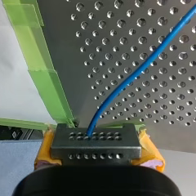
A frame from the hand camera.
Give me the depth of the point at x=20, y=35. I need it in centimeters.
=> 30.2 centimeters
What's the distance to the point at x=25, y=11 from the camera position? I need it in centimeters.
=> 27.4 centimeters
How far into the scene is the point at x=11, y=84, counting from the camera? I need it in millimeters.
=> 380 millimeters
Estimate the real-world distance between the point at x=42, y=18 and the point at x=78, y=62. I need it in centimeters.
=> 6.7 centimeters
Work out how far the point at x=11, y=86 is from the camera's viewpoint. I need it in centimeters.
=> 38.4 centimeters
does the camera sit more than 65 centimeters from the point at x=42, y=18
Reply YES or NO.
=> NO
